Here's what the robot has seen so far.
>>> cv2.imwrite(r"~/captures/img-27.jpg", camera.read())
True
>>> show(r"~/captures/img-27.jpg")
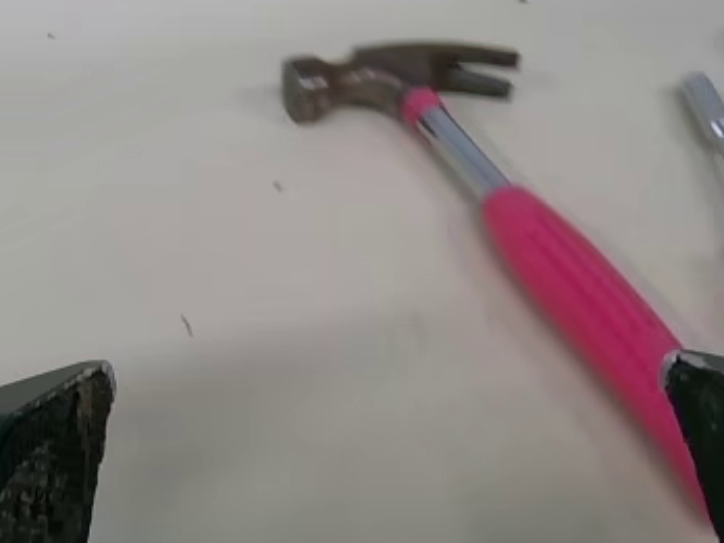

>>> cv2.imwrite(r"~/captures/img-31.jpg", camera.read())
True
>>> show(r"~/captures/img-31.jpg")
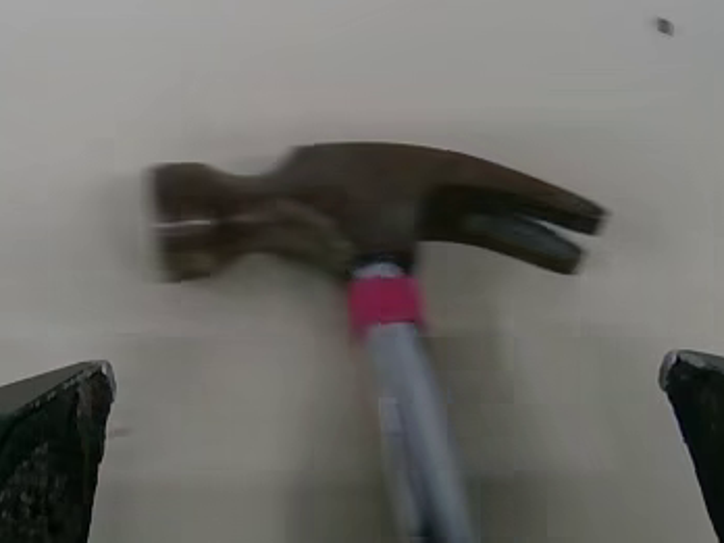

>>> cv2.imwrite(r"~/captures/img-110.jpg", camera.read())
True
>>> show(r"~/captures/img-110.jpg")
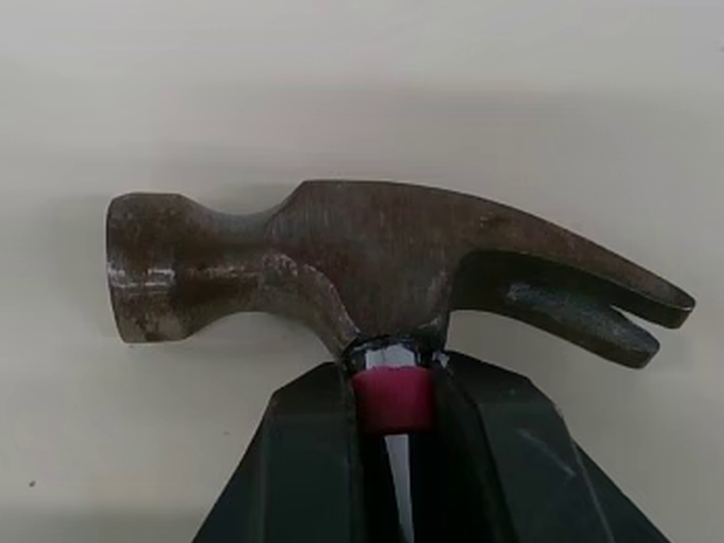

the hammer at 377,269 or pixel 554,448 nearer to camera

pixel 554,448

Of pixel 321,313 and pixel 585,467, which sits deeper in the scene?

pixel 321,313

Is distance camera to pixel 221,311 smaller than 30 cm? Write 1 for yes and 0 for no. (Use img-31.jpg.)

1

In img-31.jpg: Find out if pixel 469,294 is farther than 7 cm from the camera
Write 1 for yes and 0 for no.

1

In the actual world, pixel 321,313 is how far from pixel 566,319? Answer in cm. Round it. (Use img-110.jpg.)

3 cm

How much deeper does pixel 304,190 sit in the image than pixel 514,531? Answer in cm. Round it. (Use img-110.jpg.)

4 cm

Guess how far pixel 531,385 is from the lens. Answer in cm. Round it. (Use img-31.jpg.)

12 cm

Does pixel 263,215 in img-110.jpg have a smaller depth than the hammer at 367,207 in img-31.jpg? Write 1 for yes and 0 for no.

1

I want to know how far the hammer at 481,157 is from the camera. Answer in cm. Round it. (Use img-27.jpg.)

23 cm

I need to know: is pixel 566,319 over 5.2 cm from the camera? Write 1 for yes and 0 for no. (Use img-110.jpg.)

1

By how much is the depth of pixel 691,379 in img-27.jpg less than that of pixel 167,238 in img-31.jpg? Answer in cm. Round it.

3 cm

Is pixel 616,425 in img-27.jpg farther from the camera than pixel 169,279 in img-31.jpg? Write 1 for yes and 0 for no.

1

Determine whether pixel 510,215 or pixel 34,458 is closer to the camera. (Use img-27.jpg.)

pixel 34,458

